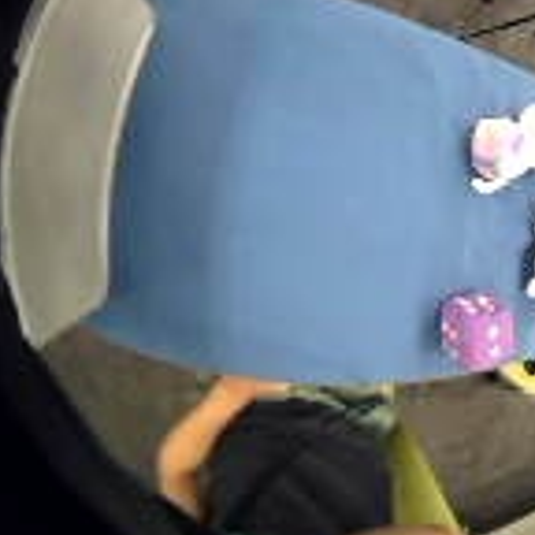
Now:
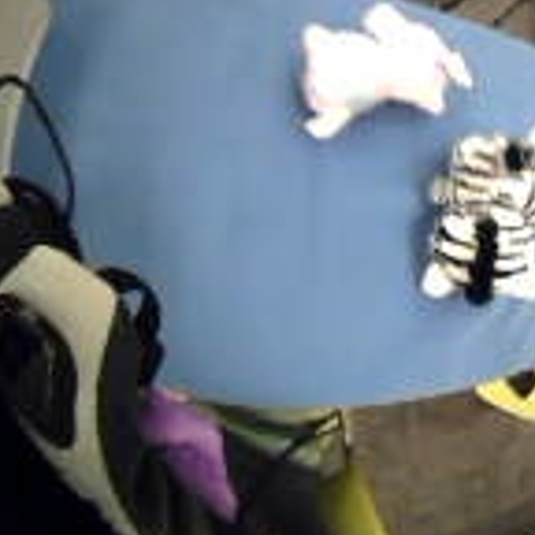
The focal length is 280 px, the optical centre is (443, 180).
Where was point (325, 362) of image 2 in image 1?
[457, 347]
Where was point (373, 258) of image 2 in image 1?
[496, 275]
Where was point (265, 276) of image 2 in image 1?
[431, 291]
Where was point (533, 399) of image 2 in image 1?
out of view
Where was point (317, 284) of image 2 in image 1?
[462, 294]
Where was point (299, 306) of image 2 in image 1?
[449, 310]
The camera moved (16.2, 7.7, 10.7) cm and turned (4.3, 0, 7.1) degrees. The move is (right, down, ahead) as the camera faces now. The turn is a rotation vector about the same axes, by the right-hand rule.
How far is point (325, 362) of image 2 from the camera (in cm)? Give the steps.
Same point in image 1: (457, 347)
Lens distortion: too large to triangulate
Depth by eye ≈ 22.5 cm
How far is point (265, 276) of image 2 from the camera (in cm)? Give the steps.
Same point in image 1: (431, 291)
Lens distortion: too large to triangulate
Depth by eye ≈ 21.5 cm
